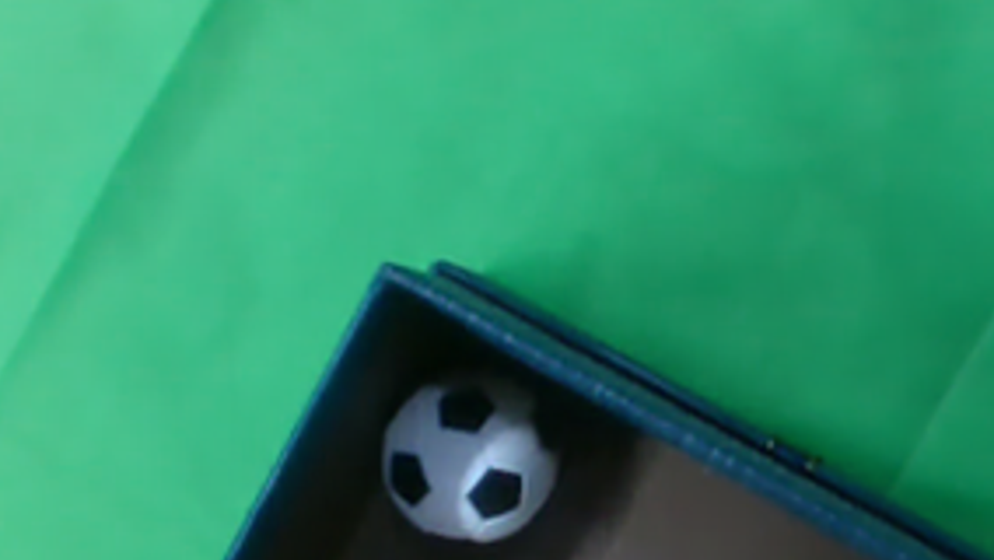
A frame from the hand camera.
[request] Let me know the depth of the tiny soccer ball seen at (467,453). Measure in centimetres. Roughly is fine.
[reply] About 30 cm from the camera.
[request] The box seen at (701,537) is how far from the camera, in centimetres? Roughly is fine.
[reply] About 33 cm from the camera.
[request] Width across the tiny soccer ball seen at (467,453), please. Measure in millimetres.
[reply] I'd say 32 mm.
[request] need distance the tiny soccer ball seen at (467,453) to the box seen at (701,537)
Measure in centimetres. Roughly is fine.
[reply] It comes to 6 cm.
